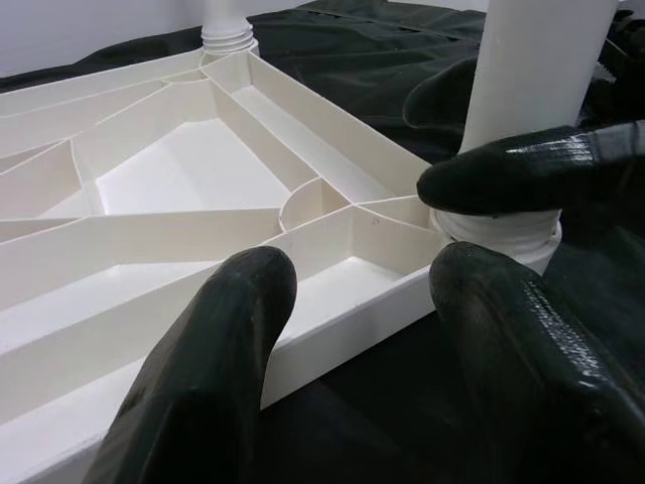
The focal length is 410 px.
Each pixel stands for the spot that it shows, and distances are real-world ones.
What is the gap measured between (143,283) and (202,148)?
0.434ft

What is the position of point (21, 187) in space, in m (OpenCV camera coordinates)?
(-0.170, -0.031, 0.229)

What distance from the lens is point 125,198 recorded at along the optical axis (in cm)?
25.8

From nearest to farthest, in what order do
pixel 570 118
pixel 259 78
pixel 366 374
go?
pixel 570 118 → pixel 366 374 → pixel 259 78

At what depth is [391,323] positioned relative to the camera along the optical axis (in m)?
0.16

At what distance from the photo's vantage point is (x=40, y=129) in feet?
0.95

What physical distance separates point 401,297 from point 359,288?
0.04 metres

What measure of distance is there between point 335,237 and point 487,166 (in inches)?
3.18

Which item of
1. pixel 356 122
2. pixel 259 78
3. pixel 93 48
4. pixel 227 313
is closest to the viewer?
pixel 227 313

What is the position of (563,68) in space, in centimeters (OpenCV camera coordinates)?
(6.7, -4.9, 11.5)

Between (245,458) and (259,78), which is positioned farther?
(259,78)

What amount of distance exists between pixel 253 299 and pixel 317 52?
446 millimetres

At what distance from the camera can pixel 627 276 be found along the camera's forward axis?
0.603ft

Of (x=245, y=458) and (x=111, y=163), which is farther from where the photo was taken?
(x=111, y=163)

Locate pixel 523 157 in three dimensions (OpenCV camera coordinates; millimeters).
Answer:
(55, -23, 114)

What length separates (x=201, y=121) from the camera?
329 mm

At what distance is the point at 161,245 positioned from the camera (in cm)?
20.3

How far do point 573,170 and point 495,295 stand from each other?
0.214ft

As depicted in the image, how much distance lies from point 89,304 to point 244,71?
0.24 meters

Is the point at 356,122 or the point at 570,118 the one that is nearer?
the point at 570,118

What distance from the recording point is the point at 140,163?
0.29m

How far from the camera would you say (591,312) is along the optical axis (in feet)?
0.56

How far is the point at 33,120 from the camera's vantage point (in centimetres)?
28.7
